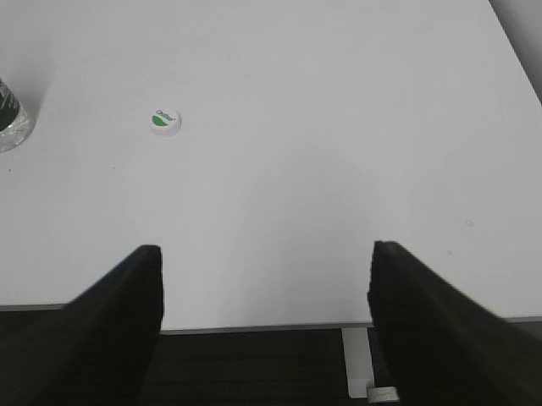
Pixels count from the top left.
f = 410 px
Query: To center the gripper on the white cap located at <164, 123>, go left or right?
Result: Going by the photo, left.
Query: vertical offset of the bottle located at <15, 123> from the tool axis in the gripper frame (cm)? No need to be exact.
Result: The up/down offset of the bottle located at <15, 123> from the tool axis, in the gripper's frame, is 4 centimeters down.
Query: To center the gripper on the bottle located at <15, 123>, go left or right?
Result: Going by the photo, left.
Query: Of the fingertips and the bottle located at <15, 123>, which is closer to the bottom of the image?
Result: The fingertips are nearer the bottom of the image than the bottle located at <15, 123>.
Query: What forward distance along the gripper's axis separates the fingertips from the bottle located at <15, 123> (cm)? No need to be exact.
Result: 30 centimeters ahead.
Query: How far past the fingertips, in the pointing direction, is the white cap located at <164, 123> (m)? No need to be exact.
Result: 0.34 meters ahead.
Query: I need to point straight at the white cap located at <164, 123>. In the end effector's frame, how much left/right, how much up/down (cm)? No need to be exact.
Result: It's 10 centimeters left and 5 centimeters down in the gripper's frame.
